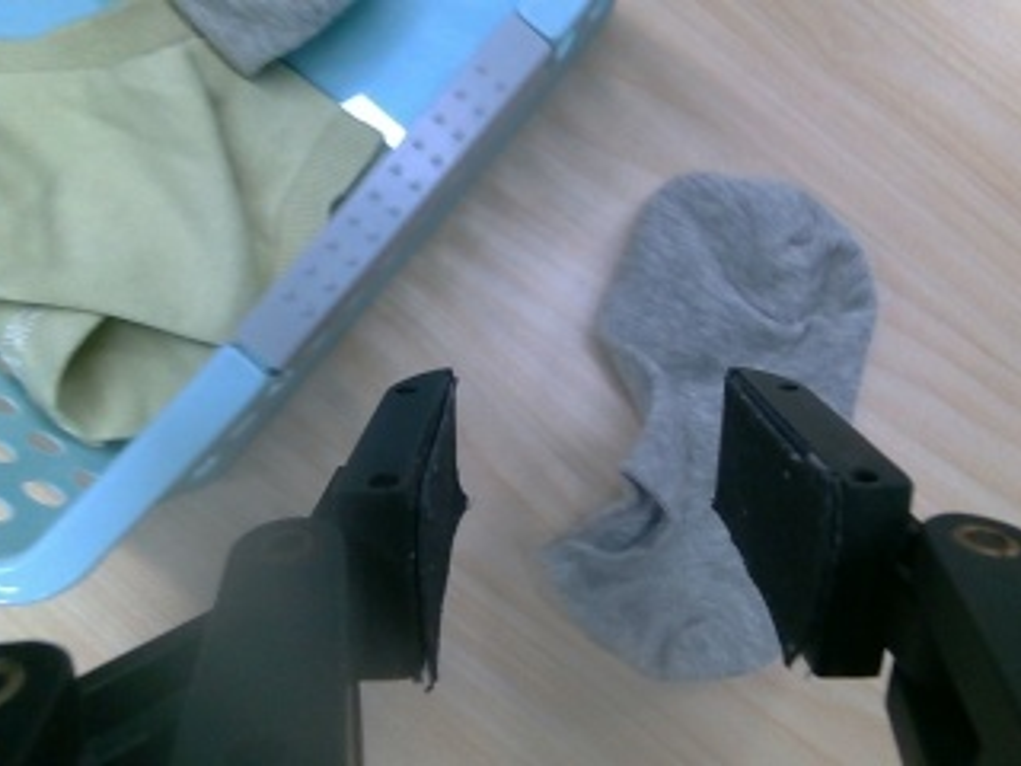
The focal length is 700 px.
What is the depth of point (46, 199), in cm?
19.5
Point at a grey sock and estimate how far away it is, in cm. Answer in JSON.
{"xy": [741, 279], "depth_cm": 20.4}
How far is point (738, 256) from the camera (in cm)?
20.3
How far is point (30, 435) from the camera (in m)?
0.167
